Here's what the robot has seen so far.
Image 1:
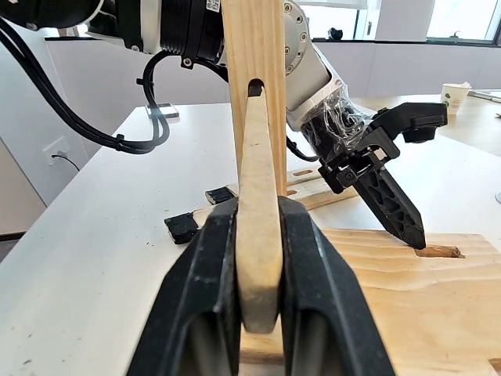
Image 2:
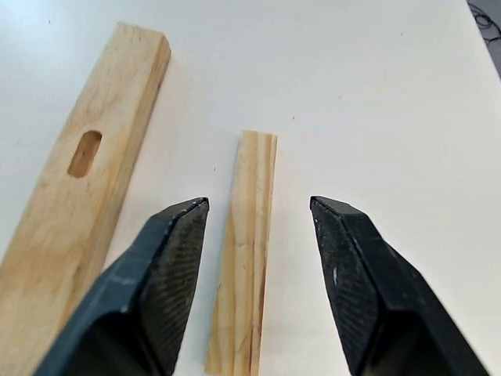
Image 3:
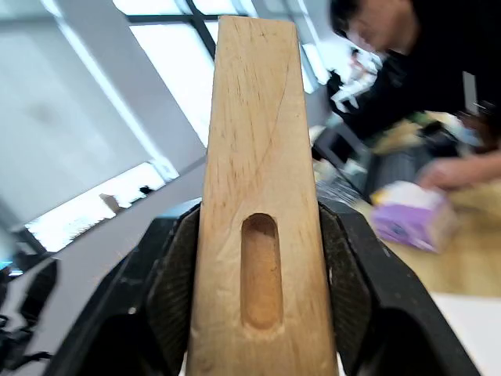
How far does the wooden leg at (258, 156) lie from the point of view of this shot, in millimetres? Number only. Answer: 89
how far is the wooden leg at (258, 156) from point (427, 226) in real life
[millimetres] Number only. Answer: 477
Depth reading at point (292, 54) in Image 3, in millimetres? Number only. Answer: 112
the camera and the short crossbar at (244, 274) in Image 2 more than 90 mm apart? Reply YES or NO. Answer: YES
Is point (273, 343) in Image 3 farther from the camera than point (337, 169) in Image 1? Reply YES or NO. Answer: NO
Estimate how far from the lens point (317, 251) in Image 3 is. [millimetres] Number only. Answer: 74
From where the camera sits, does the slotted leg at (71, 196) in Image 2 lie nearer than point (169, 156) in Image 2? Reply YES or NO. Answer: YES
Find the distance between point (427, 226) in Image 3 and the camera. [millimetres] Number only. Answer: 440
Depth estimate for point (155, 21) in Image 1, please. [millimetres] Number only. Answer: 164
